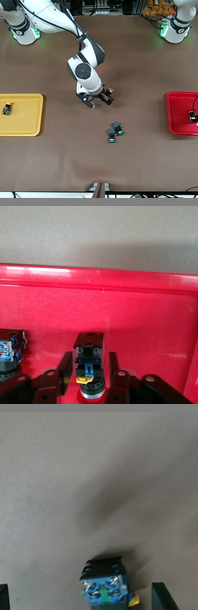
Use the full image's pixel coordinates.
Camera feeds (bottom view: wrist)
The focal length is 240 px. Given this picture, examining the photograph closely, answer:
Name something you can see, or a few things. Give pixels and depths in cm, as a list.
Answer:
- yellow-capped button (108, 596): 19.4 cm

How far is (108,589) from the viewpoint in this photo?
0.193 meters

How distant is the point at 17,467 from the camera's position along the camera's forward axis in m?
0.200

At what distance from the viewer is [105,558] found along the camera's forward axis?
21.4cm

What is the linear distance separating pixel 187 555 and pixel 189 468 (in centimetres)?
7.3

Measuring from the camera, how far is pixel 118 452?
0.184 m

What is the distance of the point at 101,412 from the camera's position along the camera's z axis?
17.5cm

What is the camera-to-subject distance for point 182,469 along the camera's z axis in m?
0.181

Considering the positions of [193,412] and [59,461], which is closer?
[193,412]

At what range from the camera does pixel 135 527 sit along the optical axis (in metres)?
0.202

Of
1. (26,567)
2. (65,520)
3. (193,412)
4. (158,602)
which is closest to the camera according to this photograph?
(158,602)

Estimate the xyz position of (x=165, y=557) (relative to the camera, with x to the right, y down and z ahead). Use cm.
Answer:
(5.6, 3.9, 20.7)

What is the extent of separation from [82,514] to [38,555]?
0.060m

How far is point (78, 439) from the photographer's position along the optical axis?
18.4 centimetres

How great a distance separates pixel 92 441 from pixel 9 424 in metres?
0.068

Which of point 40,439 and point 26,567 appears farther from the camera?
point 26,567

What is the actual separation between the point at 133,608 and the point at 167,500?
0.355 feet

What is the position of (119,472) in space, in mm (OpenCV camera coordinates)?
(16, -30, 189)
